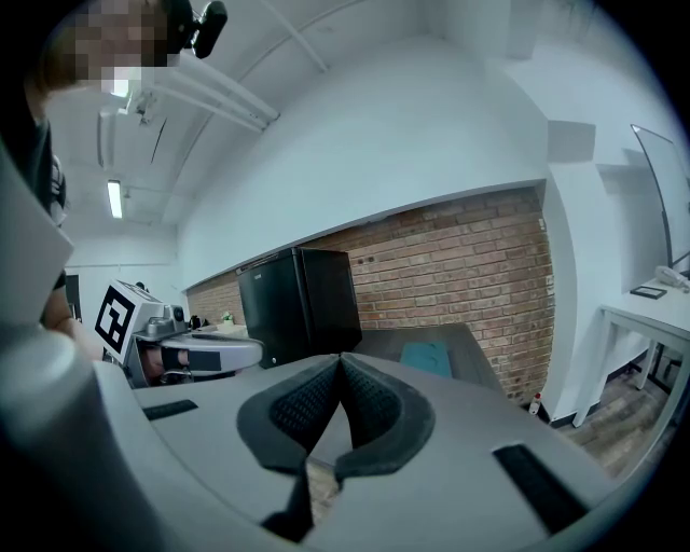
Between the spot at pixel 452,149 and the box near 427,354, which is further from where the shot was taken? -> the spot at pixel 452,149
